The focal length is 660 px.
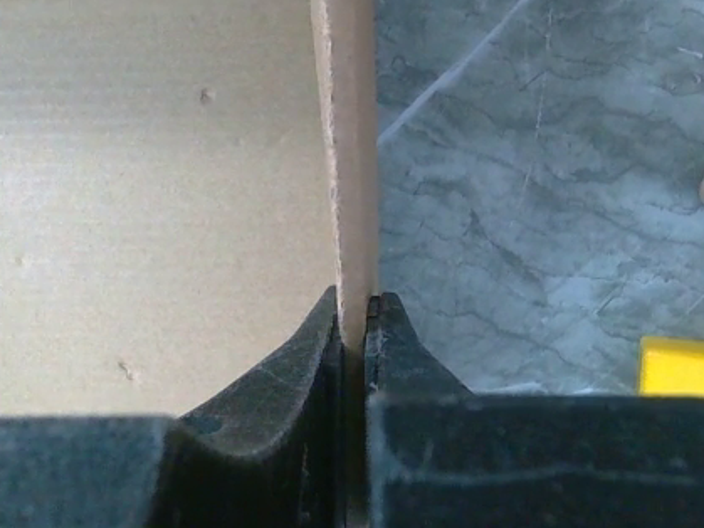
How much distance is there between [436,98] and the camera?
18.5 centimetres

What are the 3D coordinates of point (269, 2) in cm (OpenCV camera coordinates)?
(-2.1, -6.7, 16.6)

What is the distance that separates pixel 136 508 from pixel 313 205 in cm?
14.6

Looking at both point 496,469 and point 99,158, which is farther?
point 99,158

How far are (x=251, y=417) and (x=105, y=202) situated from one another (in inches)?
4.92

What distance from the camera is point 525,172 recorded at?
0.590 ft

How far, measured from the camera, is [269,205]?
0.178 m

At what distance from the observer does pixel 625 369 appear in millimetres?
179

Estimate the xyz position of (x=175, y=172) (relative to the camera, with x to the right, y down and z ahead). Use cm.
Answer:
(-4.8, -2.5, 18.1)

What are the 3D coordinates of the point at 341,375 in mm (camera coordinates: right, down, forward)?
(-1, 16, 99)

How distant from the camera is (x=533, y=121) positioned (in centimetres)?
17.7

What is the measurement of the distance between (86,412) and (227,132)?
96 millimetres

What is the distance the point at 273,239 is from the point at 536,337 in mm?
79

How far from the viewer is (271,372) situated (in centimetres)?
9.8

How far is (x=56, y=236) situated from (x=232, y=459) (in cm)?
16.6

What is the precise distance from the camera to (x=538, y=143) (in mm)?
177

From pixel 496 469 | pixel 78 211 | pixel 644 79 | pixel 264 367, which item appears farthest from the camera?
pixel 78 211

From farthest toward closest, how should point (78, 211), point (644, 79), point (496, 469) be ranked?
point (78, 211) > point (644, 79) > point (496, 469)

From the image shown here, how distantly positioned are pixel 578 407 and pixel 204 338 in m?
0.166

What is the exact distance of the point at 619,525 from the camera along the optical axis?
30 millimetres

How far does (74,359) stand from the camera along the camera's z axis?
199mm

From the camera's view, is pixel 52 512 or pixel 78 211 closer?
pixel 52 512

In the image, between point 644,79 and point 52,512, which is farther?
point 644,79
